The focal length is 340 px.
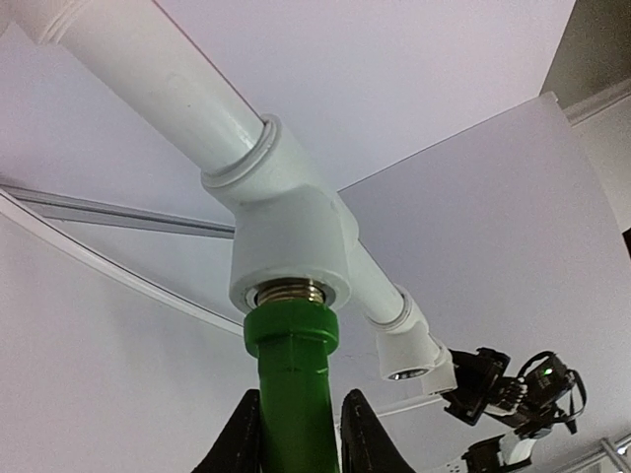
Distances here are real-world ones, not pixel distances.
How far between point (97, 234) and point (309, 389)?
512 mm

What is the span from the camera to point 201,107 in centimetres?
8.5

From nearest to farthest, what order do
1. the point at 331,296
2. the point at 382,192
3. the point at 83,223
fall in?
the point at 331,296 → the point at 83,223 → the point at 382,192

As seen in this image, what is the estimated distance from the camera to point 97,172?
0.440 meters

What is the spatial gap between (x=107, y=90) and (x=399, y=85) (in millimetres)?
458

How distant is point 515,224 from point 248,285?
0.870m

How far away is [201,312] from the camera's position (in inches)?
23.57

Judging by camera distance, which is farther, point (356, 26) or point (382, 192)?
point (382, 192)

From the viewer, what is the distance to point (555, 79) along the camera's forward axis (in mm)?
786

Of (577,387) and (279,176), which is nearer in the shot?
(279,176)

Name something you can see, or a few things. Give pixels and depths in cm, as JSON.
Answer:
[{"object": "white plastic pipe tee fitting", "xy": [291, 232], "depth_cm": 9.7}]

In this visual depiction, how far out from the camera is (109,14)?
0.059 metres

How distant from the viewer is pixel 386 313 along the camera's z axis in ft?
0.641

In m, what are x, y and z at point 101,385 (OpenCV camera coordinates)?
(-0.270, 0.204, 0.352)

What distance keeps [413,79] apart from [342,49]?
18.9cm

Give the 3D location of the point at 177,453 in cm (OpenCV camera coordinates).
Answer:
(-19.1, 33.2, 39.9)

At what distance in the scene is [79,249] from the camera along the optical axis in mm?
413

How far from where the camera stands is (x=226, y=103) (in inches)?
3.52
